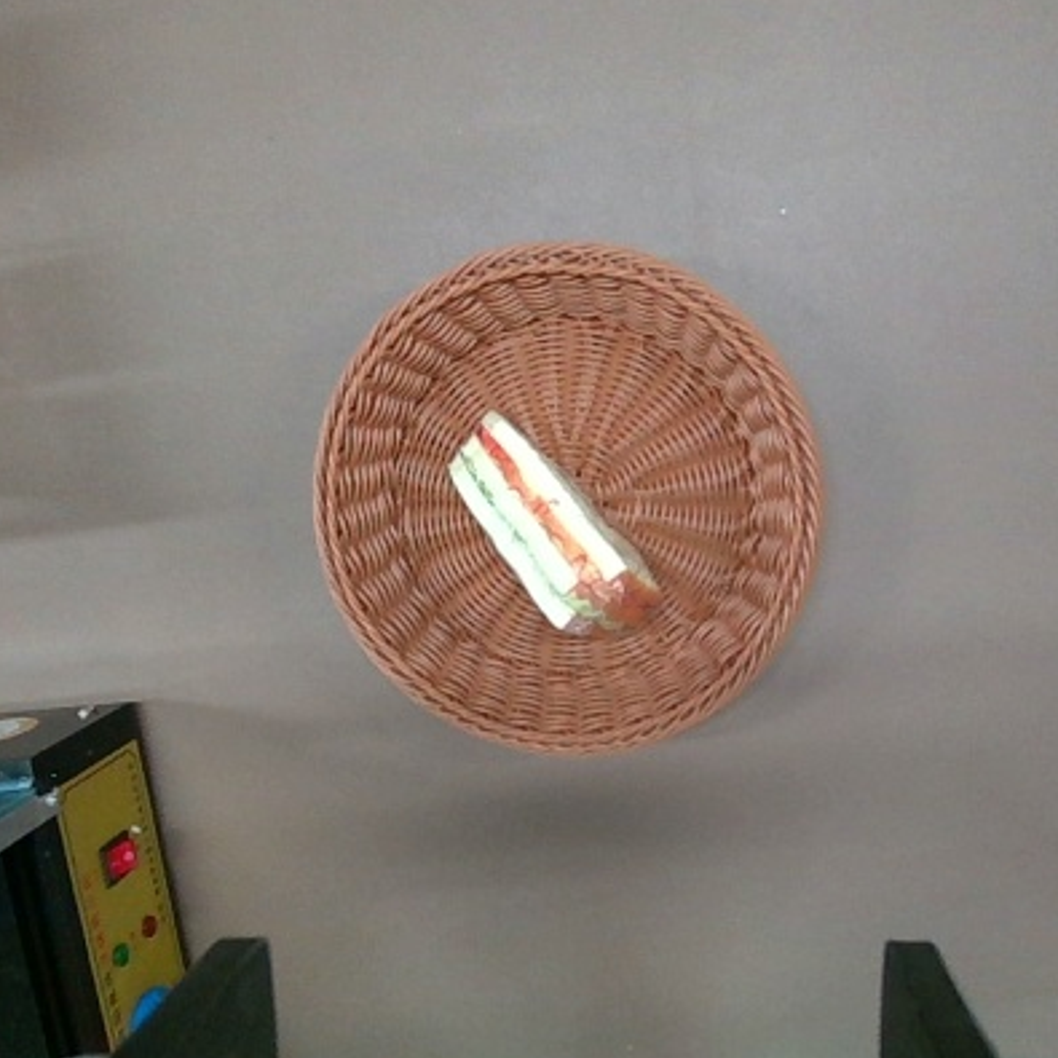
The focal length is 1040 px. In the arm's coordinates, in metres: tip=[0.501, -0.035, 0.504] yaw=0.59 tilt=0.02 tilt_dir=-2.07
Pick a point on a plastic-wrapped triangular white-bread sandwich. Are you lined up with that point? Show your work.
Plastic-wrapped triangular white-bread sandwich: pixel (582, 571)
Going straight down, the gripper lands at: (649, 587)
Gap right in the picture ≈ -0.034 m
Gap up in the picture ≈ 0.014 m
Picture right, in the arm's axes = (cos(yaw), sin(yaw)) = (cos(0.59), sin(0.59)) = (0.831, 0.556)
Picture up, in the arm's axes = (-sin(yaw), cos(yaw)) = (-0.556, 0.831)
Move = gap right × picture right + gap up × picture up = -0.034 × (0.831, 0.556) + 0.014 × (-0.556, 0.831) = (-0.036, -0.007) m
Target = tip + move = (0.501, -0.035) + (-0.036, -0.007) = (0.465, -0.042) m
Distance to move = √((-0.036)² + (-0.007)²) = 0.037 m
Lined up (within 0.02 m)? 0.037 ≥ 0.02, so no
